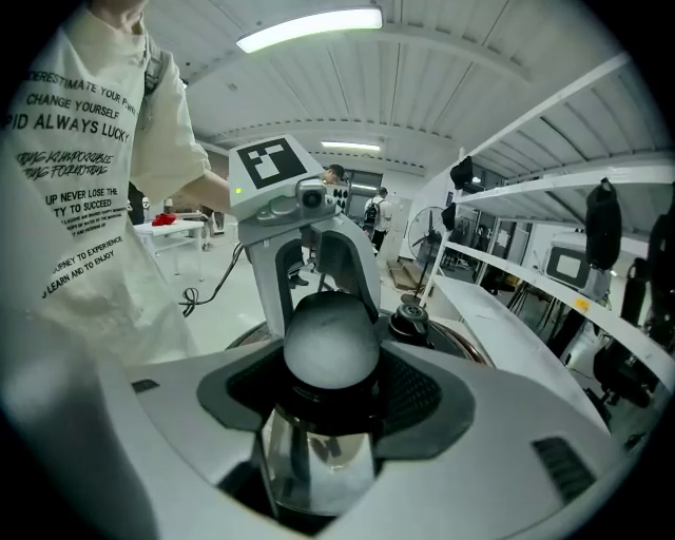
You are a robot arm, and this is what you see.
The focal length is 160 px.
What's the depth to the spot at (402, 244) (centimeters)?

425.0cm

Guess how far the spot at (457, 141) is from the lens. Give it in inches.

79.3in

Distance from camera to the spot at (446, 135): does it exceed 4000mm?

no

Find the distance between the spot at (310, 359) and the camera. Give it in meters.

0.074m

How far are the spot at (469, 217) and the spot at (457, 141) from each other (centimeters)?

287.3cm

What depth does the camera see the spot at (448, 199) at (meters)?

3.892m

